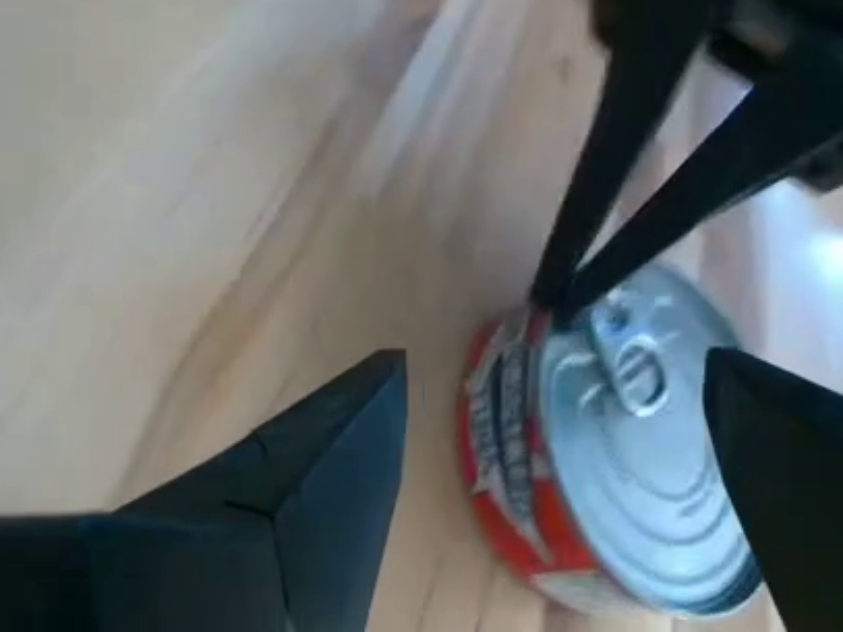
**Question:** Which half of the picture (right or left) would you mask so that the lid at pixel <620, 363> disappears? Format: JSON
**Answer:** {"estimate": "right"}

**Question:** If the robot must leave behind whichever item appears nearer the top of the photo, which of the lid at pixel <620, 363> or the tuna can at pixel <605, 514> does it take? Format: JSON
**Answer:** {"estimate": "the tuna can"}

